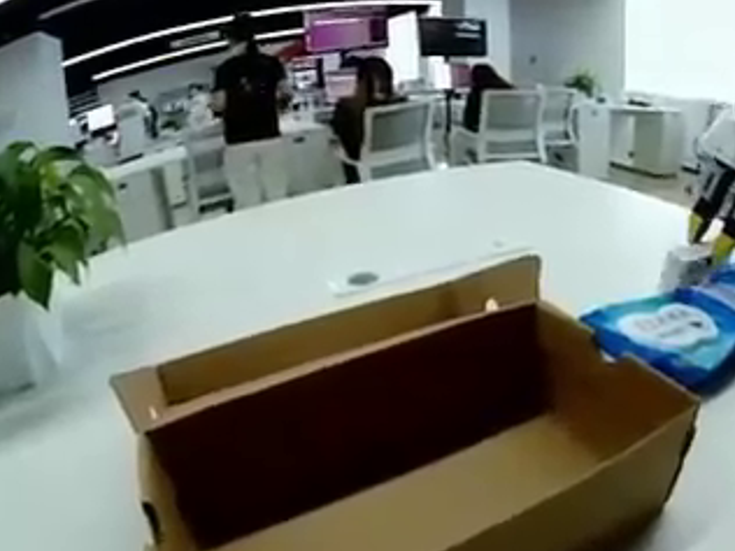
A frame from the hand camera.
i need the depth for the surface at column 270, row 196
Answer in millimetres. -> Approximately 2927 millimetres.
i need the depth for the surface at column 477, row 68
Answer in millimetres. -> Approximately 3376 millimetres.
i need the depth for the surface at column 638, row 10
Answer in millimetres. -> Approximately 4618 millimetres.
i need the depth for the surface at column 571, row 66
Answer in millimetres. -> Approximately 5744 millimetres.
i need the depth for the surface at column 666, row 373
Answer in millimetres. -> Approximately 331 millimetres.
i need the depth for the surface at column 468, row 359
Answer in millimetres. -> Approximately 334 millimetres.
